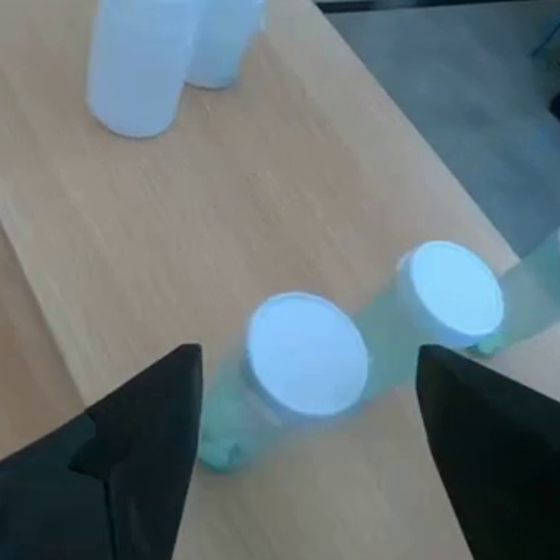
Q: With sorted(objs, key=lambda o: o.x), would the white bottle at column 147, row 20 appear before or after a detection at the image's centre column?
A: before
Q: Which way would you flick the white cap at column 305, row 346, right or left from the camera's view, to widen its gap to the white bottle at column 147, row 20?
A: right
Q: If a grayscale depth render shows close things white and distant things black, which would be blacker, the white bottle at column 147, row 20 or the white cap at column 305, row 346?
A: the white bottle
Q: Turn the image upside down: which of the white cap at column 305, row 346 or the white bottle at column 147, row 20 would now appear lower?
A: the white bottle
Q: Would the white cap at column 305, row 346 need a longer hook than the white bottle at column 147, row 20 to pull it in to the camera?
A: no
